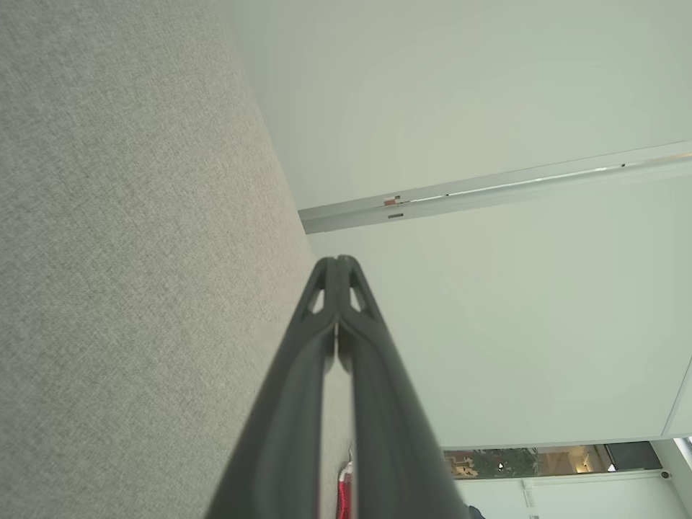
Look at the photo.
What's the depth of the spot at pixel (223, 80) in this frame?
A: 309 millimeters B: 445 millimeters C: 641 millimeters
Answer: A
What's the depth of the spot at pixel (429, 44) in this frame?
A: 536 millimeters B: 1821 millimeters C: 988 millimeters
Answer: A
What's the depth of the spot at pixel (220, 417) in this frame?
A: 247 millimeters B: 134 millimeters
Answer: A
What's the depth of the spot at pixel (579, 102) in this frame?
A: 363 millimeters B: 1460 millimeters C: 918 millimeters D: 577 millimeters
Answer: D
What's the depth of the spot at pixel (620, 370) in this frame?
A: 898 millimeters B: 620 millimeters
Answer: A
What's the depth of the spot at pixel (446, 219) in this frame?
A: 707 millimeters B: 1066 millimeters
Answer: A
